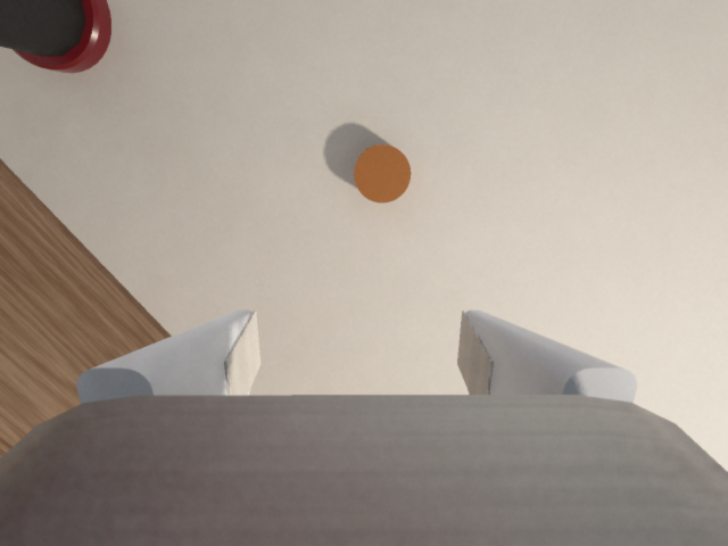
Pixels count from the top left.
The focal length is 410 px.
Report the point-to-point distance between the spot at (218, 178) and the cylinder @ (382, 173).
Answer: Estimated: 6.3 inches.
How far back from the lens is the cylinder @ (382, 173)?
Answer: I'd say 14.1 inches.
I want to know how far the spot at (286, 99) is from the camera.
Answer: 14.5 inches or so.
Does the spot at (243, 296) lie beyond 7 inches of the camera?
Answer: yes
